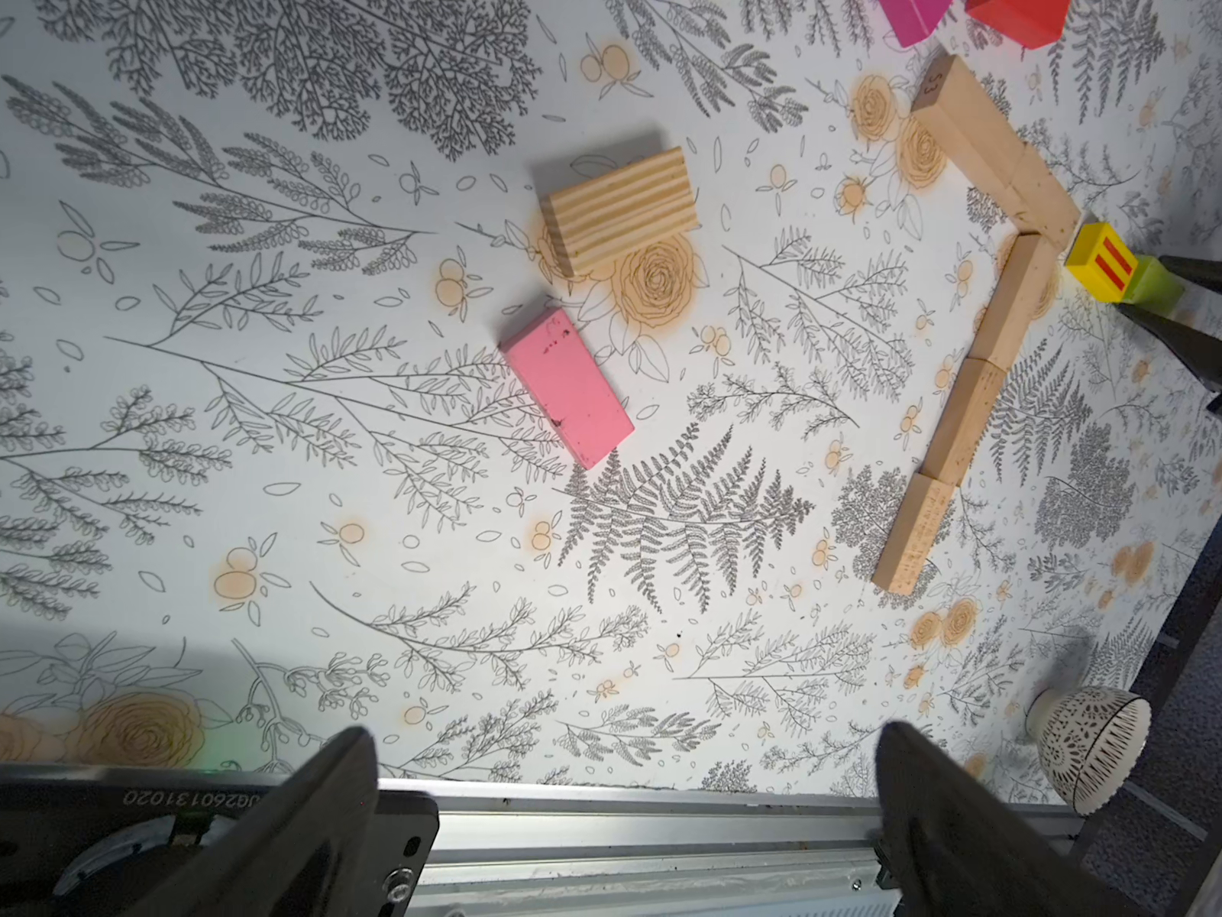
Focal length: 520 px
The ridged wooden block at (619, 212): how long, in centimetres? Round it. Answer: Roughly 6 centimetres
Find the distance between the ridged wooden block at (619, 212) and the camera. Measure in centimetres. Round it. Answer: Roughly 20 centimetres
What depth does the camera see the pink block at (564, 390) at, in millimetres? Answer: Roughly 211 millimetres
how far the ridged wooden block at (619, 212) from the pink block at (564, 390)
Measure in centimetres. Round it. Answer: Roughly 7 centimetres
